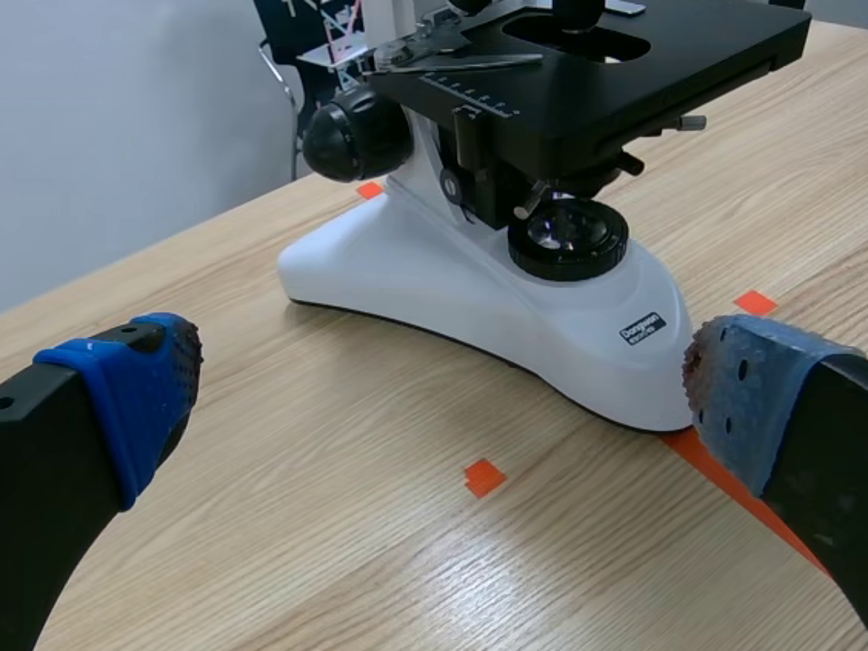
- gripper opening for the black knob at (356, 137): 6.3 cm
